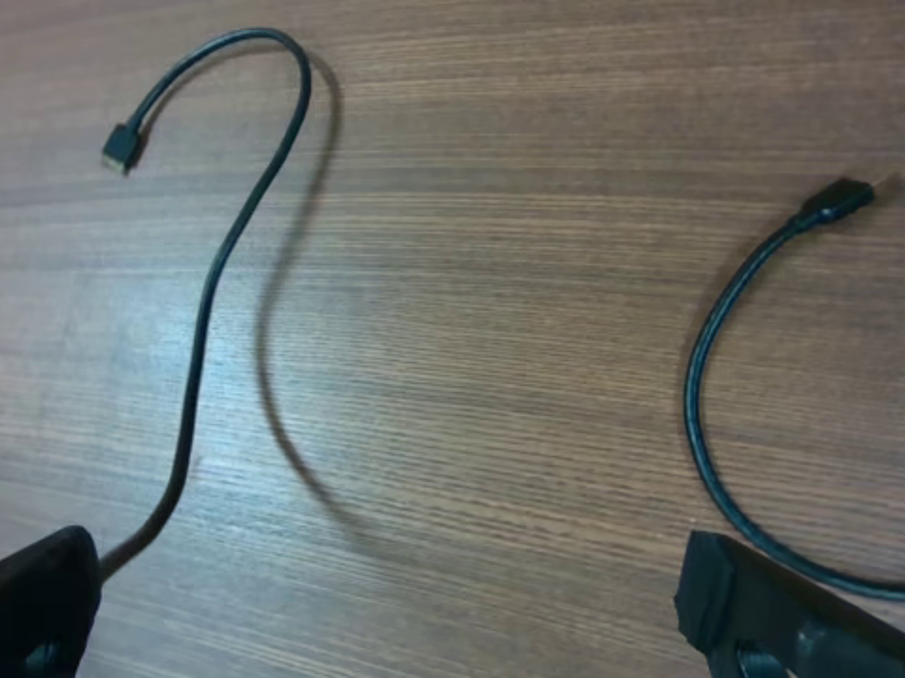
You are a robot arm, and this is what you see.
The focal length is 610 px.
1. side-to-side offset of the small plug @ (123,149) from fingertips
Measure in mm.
Lining my fingers up with the small plug @ (123,149) takes a sideways move of 163 millimeters left.
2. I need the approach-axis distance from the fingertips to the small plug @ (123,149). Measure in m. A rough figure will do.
To be level with the small plug @ (123,149), the gripper must still advance 0.30 meters.
